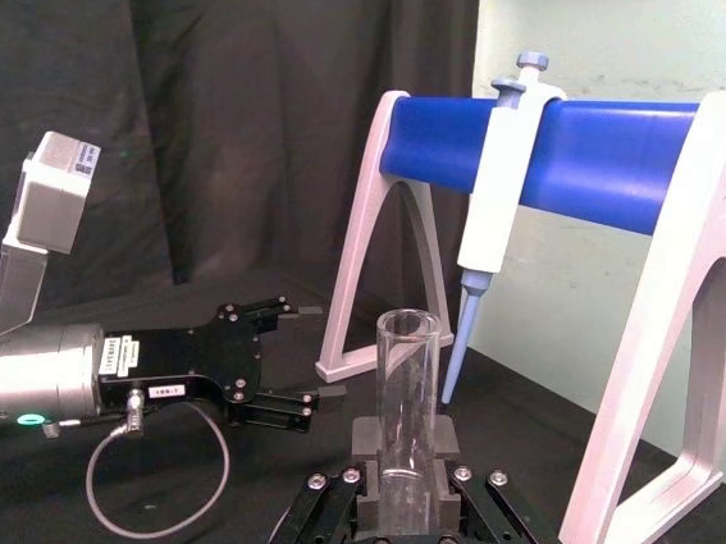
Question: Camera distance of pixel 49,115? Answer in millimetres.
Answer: 591 millimetres

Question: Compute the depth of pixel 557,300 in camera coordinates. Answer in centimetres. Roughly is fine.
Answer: 85 centimetres

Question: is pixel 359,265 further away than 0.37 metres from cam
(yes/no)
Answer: yes

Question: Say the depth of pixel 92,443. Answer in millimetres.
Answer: 414 millimetres

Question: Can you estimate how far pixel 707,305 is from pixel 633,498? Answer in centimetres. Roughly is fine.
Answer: 15 centimetres

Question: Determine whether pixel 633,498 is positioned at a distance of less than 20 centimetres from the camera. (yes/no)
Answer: no

